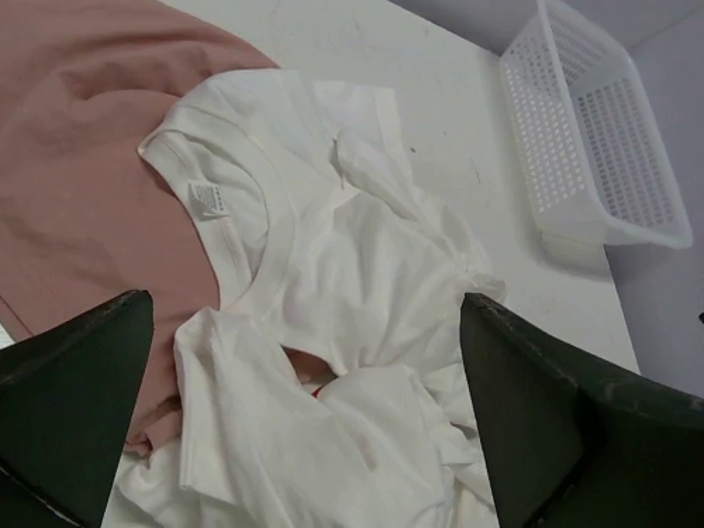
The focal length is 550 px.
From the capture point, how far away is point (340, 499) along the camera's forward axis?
1.039 ft

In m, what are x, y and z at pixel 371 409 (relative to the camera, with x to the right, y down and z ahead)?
(0.012, 0.097, 0.376)

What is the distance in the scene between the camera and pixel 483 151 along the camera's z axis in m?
0.726

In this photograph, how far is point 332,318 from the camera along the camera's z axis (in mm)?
442

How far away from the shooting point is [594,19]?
0.824 meters

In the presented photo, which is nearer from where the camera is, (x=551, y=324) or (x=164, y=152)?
(x=164, y=152)

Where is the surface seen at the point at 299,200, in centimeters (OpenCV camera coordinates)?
(-4.6, -5.5, 47.3)

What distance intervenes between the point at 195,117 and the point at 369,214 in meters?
0.166

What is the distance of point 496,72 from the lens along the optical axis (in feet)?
2.677

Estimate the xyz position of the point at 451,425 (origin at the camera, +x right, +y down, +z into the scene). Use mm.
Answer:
(85, 140, 488)

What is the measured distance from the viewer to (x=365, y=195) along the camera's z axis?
0.492 m

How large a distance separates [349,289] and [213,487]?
7.24 inches

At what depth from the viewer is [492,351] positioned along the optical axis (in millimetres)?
123

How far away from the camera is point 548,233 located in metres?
0.759

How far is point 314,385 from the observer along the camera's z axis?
45.3cm

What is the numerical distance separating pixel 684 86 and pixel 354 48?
0.536 metres

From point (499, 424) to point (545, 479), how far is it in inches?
0.94

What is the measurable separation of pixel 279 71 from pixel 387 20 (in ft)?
0.834

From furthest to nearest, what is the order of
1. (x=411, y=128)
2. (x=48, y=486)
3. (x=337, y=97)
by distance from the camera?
(x=411, y=128)
(x=337, y=97)
(x=48, y=486)

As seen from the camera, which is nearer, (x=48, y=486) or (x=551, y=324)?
(x=48, y=486)

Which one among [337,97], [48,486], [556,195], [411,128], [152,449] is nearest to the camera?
[48,486]

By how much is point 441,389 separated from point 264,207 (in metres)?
0.213

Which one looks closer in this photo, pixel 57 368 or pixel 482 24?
pixel 57 368
